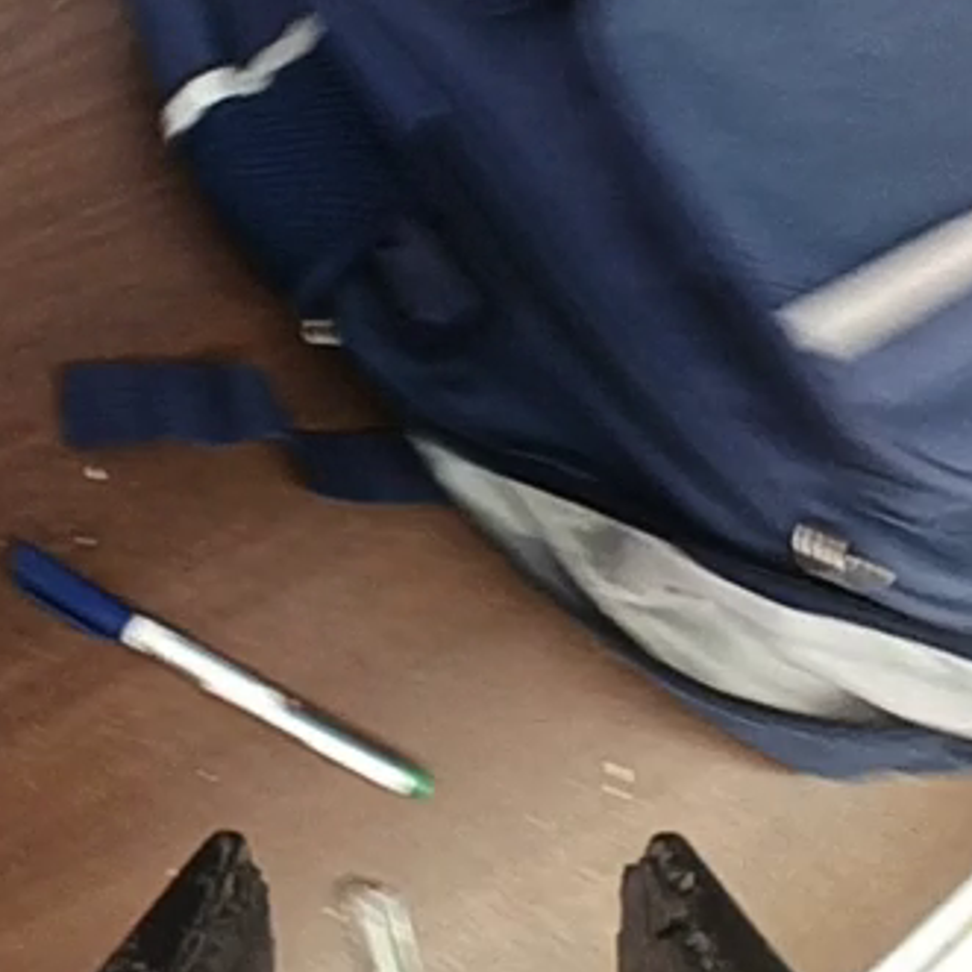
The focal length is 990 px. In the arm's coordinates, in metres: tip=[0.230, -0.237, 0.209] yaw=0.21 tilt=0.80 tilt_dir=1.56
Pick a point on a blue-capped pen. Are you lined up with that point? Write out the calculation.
Blue-capped pen: at (89, 606)
Going straight down, the gripper lands at: (301, 771)
Offset right in the image: about -0.064 m
Offset up in the image: about 0.045 m
Image right, in the arm's axes = (cos(yaw), sin(yaw)) = (cos(0.21), sin(0.21)) = (0.978, 0.208)
Image up, in the arm's axes = (-sin(yaw), cos(yaw)) = (-0.208, 0.978)
Move = offset right * image right + offset up * image up = -0.064 * (0.978, 0.208) + 0.045 * (-0.208, 0.978) = (-0.072, 0.031) m
Goal = tip + move = (0.230, -0.237) + (-0.072, 0.031) = (0.158, -0.206) m
Length of the move = sqrt((-0.072)^2 + 0.031^2) = 0.078 m
Lined up (within 0.02 m)? 0.078 >= 0.02, so no
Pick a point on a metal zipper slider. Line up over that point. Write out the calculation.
Metal zipper slider: at (826, 559)
Going straight down, the gripper lands at: (301, 771)
Offset right in the image: about 0.093 m
Offset up in the image: about 0.046 m
Image right, in the arm's axes = (cos(yaw), sin(yaw)) = (cos(0.21), sin(0.21)) = (0.978, 0.208)
Image up, in the arm's axes = (-sin(yaw), cos(yaw)) = (-0.208, 0.978)
Move = offset right * image right + offset up * image up = 0.093 * (0.978, 0.208) + 0.046 * (-0.208, 0.978) = (0.081, 0.064) m
Goal = tip + move = (0.230, -0.237) + (0.081, 0.064) = (0.311, -0.173) m
Length of the move = sqrt(0.081^2 + 0.064^2) = 0.103 m
Lined up before moving (within 0.02 m)? 0.103 >= 0.02, so no
